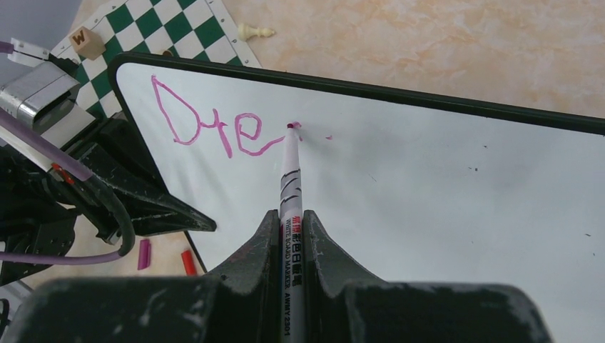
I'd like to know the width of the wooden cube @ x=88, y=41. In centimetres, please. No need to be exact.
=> 4 cm
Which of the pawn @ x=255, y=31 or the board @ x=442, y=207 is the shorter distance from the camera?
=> the board
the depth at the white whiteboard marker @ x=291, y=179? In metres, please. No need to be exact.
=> 0.14 m
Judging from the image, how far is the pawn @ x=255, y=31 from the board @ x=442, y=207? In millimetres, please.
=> 348 mm
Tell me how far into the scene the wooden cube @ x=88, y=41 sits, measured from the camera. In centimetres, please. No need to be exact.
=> 45 cm
